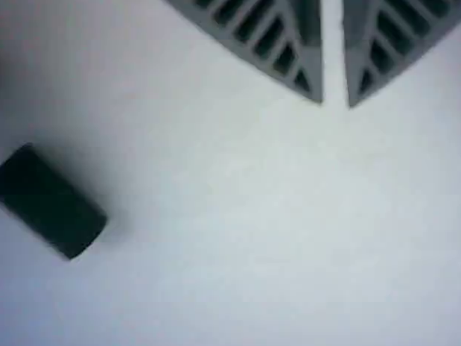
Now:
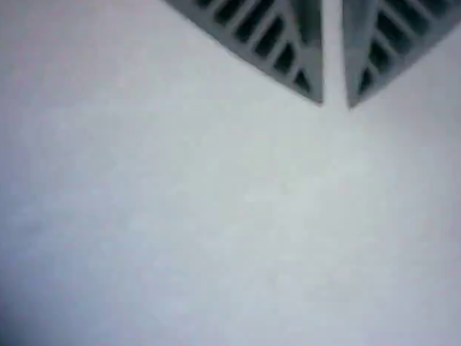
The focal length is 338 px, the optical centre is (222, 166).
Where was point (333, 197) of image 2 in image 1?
[297, 249]
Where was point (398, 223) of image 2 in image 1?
[351, 271]
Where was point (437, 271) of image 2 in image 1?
[385, 313]
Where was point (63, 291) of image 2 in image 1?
[62, 333]
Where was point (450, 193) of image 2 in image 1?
[393, 246]
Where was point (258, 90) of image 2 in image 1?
[235, 158]
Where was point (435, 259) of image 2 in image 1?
[382, 303]
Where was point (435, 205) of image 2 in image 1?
[381, 256]
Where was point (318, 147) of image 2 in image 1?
[284, 206]
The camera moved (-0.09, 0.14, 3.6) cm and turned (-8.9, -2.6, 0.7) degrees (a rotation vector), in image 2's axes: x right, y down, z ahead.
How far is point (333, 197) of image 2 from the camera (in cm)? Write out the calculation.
Same point in image 1: (297, 249)
Lens distortion: small
Without the rotation = (297, 249) rotated by (8.9, 2.6, -0.7) degrees = (312, 195)
Parallax in x = 312 - 333 = -21 px
Pixels from centre = 312 - 222 = 90 px
Depth = (focal length * move right - pixels from centre * move ahead) / parallax = (338 * (-0.09) - 90 * 3.6) / (-21) = (-30.42 - 324) / (-21) = -354.42 / (-21) = 16.9 cm
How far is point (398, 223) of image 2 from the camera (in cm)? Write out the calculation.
Same point in image 1: (351, 271)
Lens distortion: small
Without the rotation = (351, 271) rotated by (8.9, 2.6, -0.7) degrees = (365, 215)
Parallax in x = 365 - 398 = -33 px
Pixels from centre = 365 - 222 = 143 px
Depth = (focal length * move right - pixels from centre * move ahead) / parallax = (338 * (-0.09) - 143 * 3.6) / (-33) = (-30.42 - 514.8) / (-33) = -545.22 / (-33) = 16.5 cm
